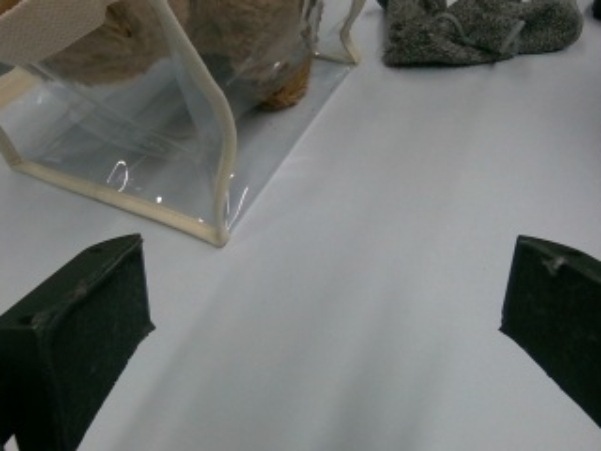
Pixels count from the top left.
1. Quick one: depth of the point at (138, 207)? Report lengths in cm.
Approximately 29.4 centimetres
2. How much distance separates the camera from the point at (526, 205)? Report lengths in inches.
Approximately 11.2 inches
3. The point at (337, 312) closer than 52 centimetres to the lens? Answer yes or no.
Yes
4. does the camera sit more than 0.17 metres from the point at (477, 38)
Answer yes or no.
Yes
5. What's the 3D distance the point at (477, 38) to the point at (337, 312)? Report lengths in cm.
Approximately 30.6 centimetres
